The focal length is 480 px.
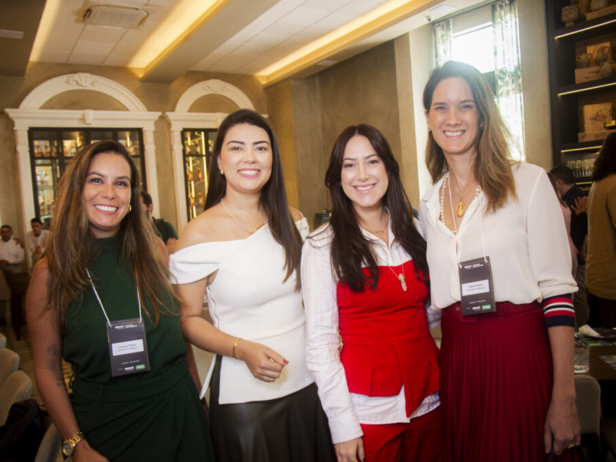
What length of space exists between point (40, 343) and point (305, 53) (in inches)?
329

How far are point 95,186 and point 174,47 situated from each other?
21.0 ft

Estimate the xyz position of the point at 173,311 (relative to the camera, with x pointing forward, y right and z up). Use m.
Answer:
(1.55, -0.44, -0.26)

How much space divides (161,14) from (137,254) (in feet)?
19.8

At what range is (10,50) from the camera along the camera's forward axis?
6612 mm

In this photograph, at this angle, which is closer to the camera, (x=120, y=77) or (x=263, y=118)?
(x=263, y=118)

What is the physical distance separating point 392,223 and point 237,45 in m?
7.32

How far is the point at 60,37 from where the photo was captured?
710cm

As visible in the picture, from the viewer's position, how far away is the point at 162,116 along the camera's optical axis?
917cm

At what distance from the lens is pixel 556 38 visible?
5.39 meters

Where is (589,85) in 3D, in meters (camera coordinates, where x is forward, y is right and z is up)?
(5.13, 3.01, 1.56)

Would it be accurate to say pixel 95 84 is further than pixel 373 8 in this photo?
Yes

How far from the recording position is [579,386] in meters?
1.84

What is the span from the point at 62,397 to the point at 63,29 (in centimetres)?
697

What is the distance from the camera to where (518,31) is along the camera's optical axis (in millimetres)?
5935

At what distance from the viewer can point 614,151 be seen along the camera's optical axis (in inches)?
130

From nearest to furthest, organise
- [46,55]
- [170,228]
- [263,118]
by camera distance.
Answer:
[263,118] → [170,228] → [46,55]

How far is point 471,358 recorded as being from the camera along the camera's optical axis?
56.8 inches

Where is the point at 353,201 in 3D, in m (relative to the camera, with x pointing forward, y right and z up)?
(1.67, 0.16, 0.10)

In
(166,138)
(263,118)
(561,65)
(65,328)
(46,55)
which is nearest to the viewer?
(65,328)

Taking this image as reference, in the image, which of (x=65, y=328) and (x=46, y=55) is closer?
(x=65, y=328)

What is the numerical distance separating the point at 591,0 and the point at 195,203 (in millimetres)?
7241

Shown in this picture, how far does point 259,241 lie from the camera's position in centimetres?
165
